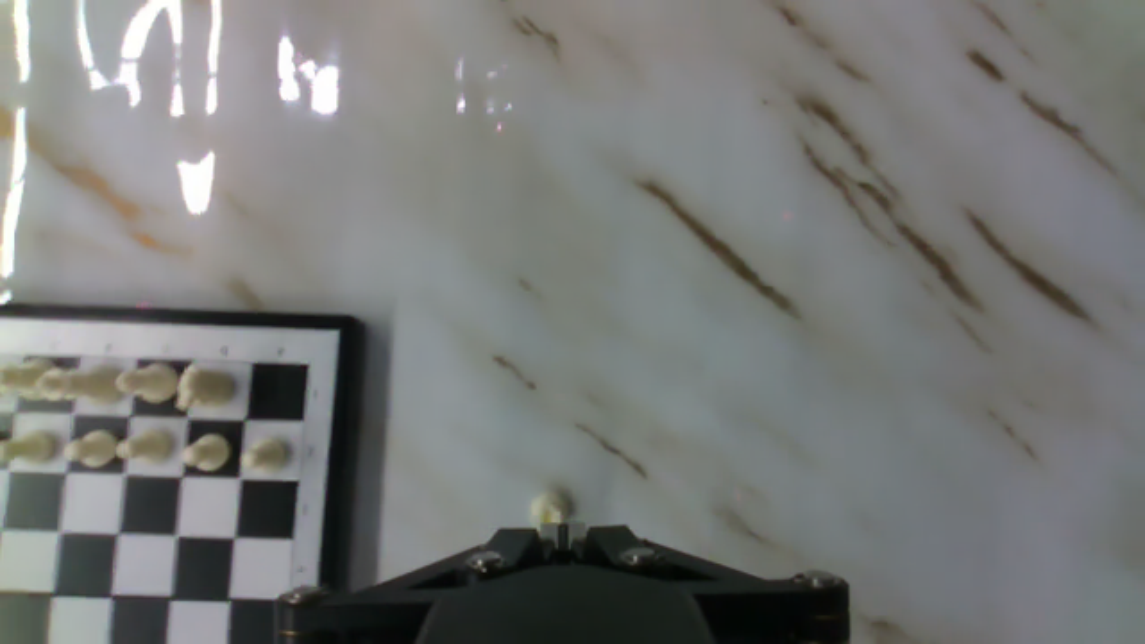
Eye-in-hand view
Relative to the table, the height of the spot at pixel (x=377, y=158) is 0 inches.
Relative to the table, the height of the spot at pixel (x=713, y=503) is 0 inches.
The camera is 13 inches above the table.
